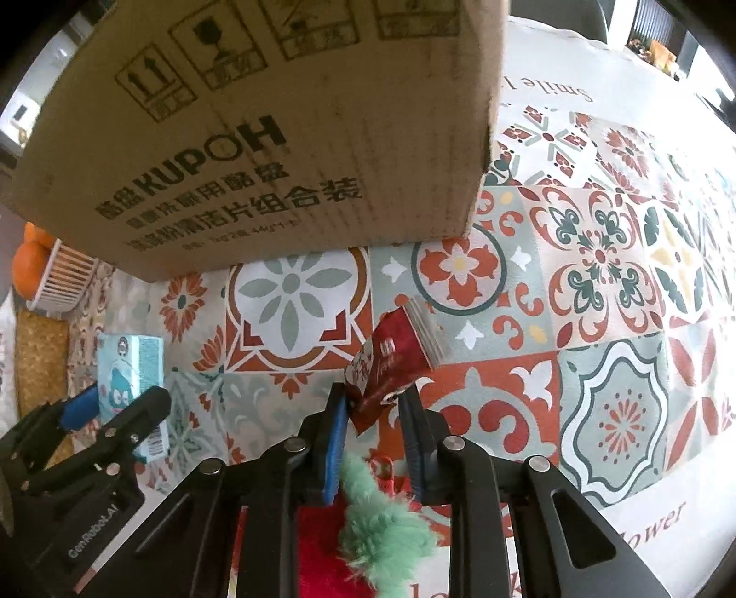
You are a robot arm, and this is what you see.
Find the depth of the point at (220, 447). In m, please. about 0.142 m
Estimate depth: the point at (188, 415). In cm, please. about 15.1 cm
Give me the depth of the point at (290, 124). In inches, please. about 2.5 in
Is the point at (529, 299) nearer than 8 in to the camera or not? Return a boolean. true
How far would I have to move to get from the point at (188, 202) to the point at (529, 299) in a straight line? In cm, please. about 16.4 cm
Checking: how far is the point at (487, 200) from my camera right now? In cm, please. about 14.5 cm
